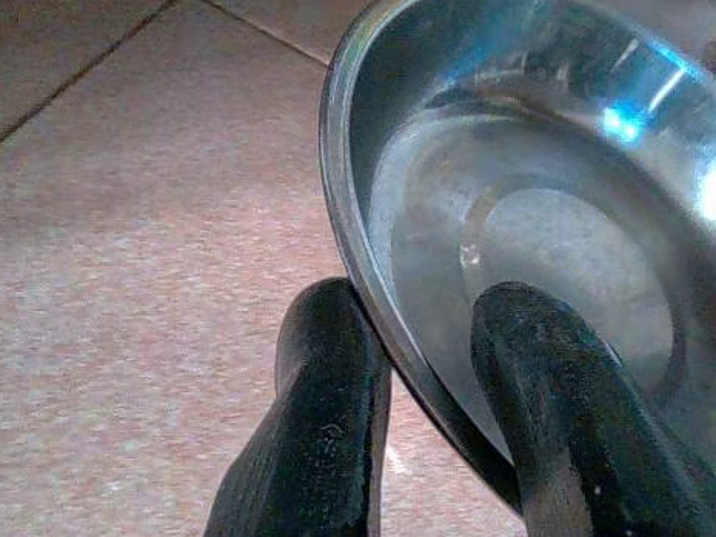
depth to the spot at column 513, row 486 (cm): 8
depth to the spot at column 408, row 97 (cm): 16
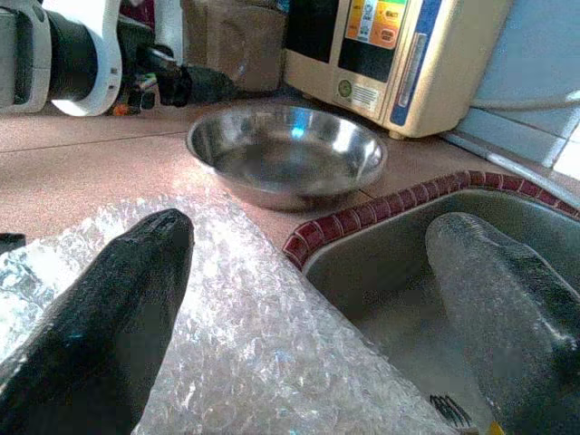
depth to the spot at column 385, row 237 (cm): 31
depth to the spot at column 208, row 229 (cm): 18
